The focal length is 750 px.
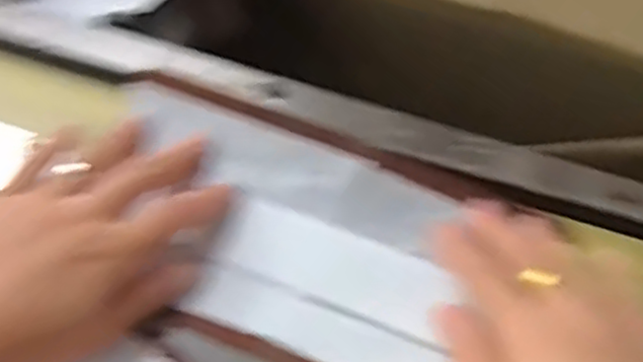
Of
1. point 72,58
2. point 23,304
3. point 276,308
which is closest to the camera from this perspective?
point 23,304

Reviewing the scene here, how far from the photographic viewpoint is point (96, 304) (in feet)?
0.98

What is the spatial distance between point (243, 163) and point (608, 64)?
1.214 ft

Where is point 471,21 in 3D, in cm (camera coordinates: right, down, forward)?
(11.8, -12.6, 60.9)

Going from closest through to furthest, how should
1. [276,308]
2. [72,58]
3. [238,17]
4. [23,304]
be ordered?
[23,304] → [276,308] → [72,58] → [238,17]

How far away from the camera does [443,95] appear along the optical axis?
640mm

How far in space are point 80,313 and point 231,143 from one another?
0.12m

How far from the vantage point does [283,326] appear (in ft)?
1.10

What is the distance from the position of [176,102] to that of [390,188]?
0.377 feet

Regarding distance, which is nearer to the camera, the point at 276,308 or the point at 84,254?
the point at 84,254

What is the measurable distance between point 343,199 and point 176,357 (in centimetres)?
10.8

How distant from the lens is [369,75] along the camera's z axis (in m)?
0.63

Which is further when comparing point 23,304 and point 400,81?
point 400,81

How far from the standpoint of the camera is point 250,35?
0.60m

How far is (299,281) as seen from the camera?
34.4 cm

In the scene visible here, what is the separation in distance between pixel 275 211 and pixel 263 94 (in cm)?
6.6

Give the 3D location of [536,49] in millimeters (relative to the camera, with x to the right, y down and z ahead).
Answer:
(170, -104, 614)

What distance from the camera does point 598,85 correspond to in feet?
2.04

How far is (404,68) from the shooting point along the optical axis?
2.063 ft

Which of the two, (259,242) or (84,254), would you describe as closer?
(84,254)

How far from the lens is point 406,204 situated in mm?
359

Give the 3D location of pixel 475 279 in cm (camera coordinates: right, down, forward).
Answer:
(6.7, 4.3, 33.4)

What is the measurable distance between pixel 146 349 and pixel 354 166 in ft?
0.43
